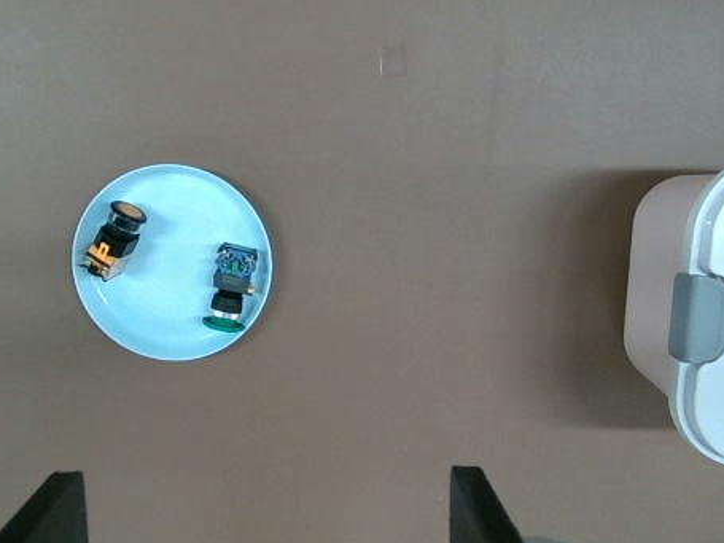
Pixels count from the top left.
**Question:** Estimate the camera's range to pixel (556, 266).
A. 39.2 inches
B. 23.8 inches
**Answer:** B.

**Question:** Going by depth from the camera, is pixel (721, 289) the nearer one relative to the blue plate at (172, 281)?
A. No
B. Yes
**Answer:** B.

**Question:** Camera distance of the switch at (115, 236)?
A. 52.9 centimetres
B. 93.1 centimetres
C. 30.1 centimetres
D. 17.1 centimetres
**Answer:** A.

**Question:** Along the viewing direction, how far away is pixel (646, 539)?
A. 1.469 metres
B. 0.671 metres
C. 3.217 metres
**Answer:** B.

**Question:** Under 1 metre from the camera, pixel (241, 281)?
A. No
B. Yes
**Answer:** B.

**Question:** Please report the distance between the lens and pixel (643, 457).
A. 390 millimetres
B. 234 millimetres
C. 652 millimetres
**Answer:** C.

